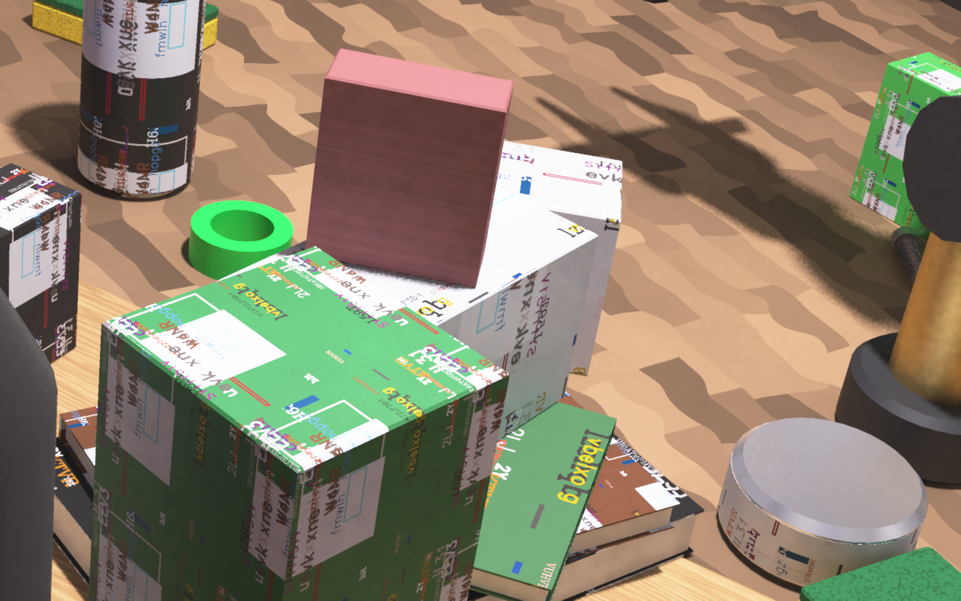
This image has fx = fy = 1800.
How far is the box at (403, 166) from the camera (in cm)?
66.0
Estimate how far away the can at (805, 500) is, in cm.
74.0
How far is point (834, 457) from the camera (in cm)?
77.4
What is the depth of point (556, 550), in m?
0.670
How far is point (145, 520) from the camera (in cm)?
47.4
